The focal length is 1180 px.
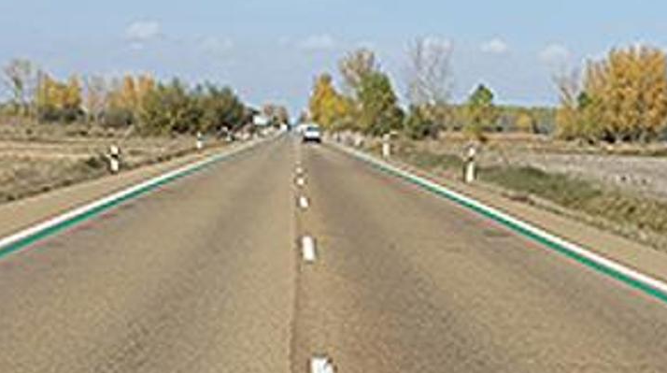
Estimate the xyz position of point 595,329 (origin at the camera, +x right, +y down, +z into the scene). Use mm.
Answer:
(2268, 1237, 10267)

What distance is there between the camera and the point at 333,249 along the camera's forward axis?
1682 centimetres

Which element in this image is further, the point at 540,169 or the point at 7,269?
the point at 540,169

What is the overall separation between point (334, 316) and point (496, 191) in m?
23.5

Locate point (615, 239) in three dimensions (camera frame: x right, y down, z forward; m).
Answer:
(4.67, 0.88, 19.63)

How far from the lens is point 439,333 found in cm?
992

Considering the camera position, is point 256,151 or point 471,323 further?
point 256,151

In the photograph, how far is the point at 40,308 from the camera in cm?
1085

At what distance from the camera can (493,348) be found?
30.4ft

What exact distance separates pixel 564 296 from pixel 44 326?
541 centimetres

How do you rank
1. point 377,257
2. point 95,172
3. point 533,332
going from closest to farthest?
point 533,332, point 377,257, point 95,172

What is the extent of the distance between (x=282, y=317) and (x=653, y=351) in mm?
3241

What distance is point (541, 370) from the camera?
842 cm

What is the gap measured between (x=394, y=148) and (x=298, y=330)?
67155 mm

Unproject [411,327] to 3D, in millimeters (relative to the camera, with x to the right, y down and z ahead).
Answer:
(670, 1211, 10199)

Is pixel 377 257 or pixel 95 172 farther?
pixel 95 172

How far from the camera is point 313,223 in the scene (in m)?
21.2

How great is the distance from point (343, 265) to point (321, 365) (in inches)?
247

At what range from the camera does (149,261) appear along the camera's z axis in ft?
48.5

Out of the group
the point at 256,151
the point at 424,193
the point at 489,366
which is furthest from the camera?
the point at 256,151

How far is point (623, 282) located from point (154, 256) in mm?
5889

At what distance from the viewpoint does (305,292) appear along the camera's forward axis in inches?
484

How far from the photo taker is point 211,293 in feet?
39.5
